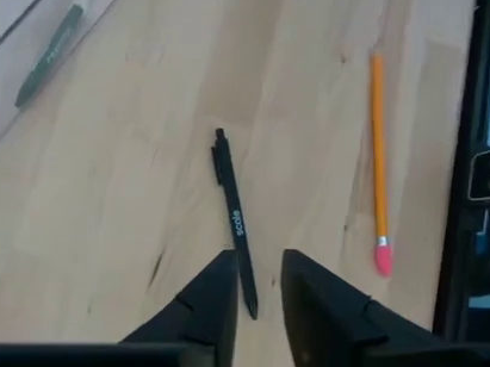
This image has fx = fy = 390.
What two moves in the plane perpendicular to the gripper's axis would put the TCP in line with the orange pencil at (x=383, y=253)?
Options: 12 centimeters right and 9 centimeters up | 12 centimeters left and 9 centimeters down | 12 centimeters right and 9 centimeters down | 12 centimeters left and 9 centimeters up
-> 12 centimeters right and 9 centimeters down
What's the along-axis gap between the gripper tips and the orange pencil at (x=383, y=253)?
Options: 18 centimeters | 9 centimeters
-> 18 centimeters
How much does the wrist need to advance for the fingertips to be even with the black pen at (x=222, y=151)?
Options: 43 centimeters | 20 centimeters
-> 20 centimeters
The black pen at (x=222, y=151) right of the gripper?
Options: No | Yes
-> No
